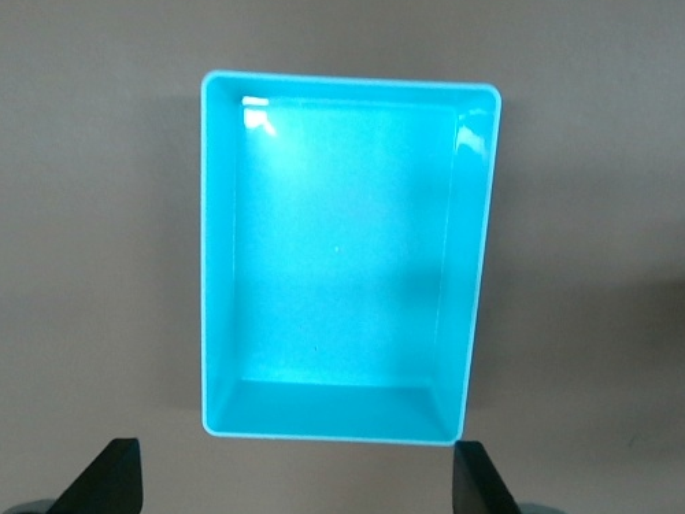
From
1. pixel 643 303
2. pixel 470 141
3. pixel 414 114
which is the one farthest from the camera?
pixel 643 303

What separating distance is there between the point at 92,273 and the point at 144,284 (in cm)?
5.6

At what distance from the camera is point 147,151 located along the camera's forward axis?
0.531 metres

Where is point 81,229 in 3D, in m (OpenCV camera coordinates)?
(-0.271, -0.028, 0.544)

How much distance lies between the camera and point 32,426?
0.586 metres

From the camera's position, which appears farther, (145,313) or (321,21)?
(145,313)

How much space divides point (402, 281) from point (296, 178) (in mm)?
154

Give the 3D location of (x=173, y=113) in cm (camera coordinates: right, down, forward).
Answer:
(-16.8, -14.2, 52.4)

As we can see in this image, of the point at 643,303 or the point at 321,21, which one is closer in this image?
the point at 321,21

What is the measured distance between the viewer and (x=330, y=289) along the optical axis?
22.30 inches

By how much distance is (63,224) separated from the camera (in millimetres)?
542

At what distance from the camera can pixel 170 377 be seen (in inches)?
22.81

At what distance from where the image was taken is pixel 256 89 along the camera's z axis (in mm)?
483

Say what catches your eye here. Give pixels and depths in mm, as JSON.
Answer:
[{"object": "blue bin", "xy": [218, 266], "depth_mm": 498}]

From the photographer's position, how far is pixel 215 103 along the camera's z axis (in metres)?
0.452

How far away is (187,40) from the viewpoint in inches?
20.11

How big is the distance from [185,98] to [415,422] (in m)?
0.393

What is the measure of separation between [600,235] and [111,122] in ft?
1.685
